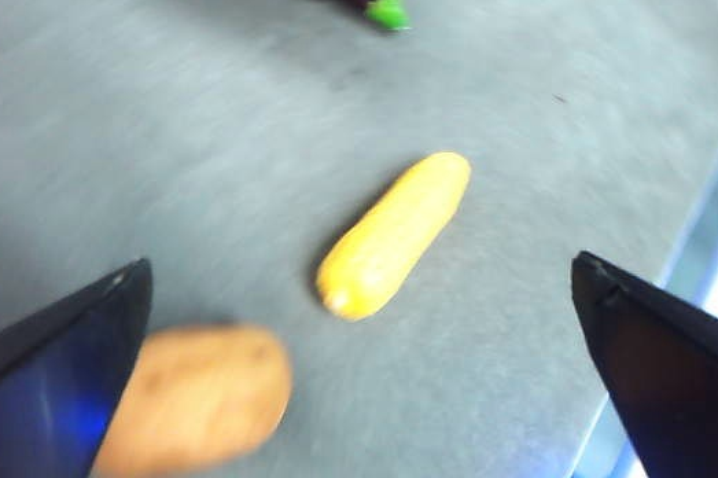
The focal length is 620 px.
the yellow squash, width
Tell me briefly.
A grasp on the yellow squash requires a jaw opening of about 3.8 centimeters.
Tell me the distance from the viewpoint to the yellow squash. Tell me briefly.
Seen from the camera, the yellow squash lies at a depth of 33.3 centimeters.
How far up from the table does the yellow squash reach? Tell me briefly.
As it sits, the yellow squash is 3.9 centimeters tall.
